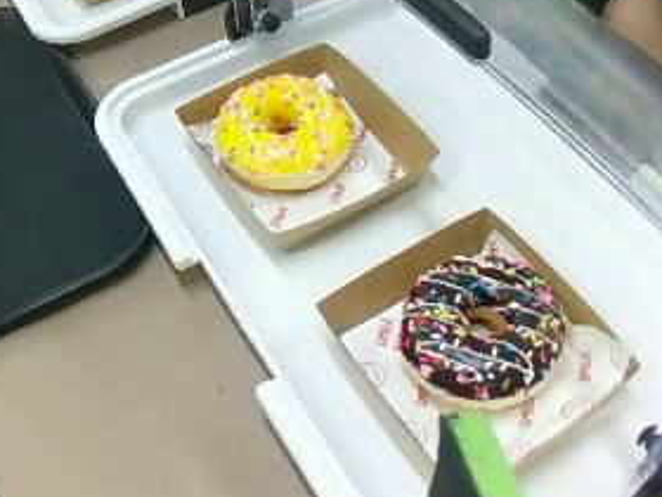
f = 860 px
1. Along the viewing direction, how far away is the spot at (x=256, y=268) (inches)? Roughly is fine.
21 inches
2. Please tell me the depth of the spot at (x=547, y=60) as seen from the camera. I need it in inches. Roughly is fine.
15 inches
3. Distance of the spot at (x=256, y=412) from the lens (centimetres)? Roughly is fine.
48 centimetres
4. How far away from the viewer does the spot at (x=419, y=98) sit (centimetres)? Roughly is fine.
62 centimetres
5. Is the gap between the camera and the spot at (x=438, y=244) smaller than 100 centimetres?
Yes
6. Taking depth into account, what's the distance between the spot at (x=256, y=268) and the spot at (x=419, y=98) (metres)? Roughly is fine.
0.19 metres
